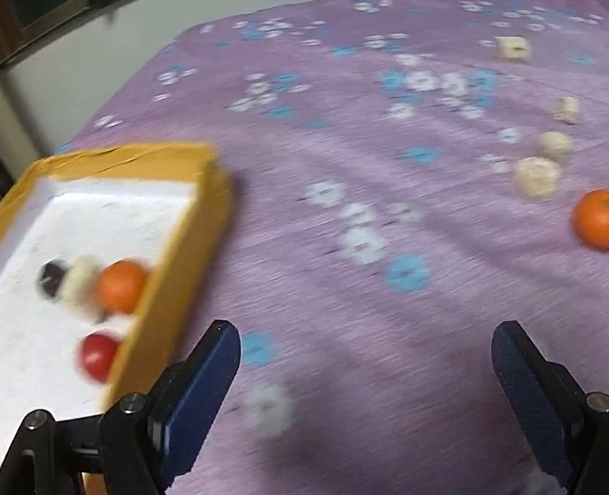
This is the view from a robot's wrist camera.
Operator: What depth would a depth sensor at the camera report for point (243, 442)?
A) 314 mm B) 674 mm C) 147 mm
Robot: C
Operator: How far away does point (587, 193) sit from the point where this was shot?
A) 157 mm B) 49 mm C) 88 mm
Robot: A
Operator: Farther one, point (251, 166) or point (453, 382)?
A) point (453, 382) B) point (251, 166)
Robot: B
